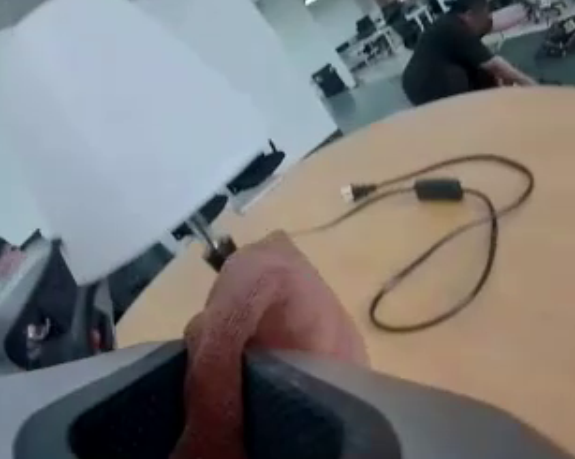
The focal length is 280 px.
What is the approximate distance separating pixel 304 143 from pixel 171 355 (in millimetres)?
3242

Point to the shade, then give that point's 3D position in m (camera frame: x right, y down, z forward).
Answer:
(90, 128), at (-0.104, -0.055, 0.122)

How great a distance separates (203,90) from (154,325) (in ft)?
1.613

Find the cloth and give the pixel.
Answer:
(233, 370)

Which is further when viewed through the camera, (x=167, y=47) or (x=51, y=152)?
(x=167, y=47)

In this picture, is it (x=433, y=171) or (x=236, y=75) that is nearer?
(x=433, y=171)

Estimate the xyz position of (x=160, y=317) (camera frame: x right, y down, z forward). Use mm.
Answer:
(-248, 183, 517)

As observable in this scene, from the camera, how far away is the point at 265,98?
287.8 centimetres

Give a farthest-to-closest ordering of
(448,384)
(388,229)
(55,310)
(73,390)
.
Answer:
(388,229), (448,384), (55,310), (73,390)

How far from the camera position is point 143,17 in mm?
147

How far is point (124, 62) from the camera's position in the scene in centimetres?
13.0

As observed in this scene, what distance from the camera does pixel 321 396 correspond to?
7.2cm

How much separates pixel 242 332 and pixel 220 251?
165 millimetres

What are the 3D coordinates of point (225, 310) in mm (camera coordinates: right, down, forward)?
(-22, 30, 102)

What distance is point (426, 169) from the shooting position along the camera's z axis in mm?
418

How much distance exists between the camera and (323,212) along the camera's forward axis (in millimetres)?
499

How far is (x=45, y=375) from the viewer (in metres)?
0.057

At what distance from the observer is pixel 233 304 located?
0.338ft

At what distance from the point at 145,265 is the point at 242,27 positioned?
2725 millimetres
